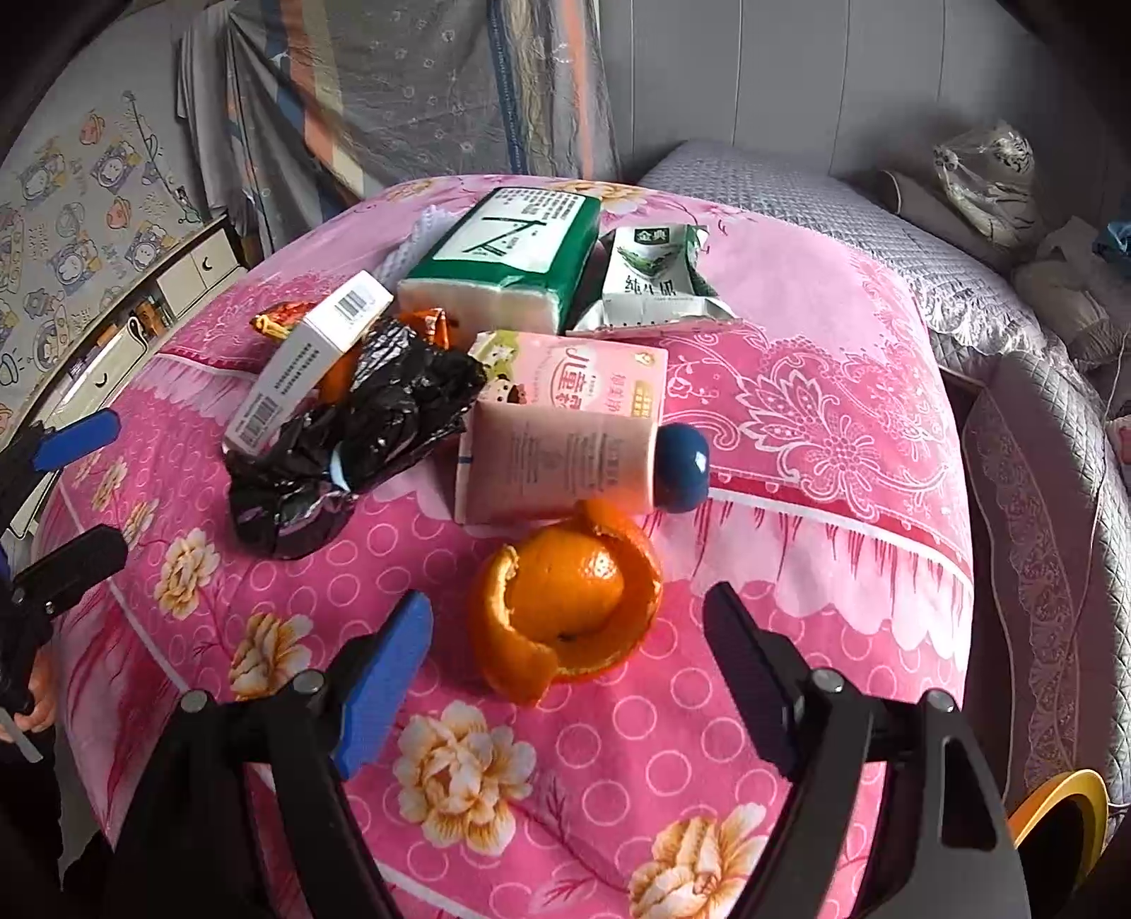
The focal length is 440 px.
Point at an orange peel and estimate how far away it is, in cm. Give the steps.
Location: (563, 604)
Endpoints: (474, 655), (654, 550)
Apparent size = √((654 − 474)² + (655 − 550)²) = 208 px
Physical size ≈ 6.3 cm
Depth = focal length × physical size ÷ apparent size = 440 × 6.3 ÷ 208 = 13.3 cm
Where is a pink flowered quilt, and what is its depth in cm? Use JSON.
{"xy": [626, 796], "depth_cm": 10.5}
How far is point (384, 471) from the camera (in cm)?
15.5
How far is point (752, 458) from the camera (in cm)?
18.1
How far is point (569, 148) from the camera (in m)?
1.031
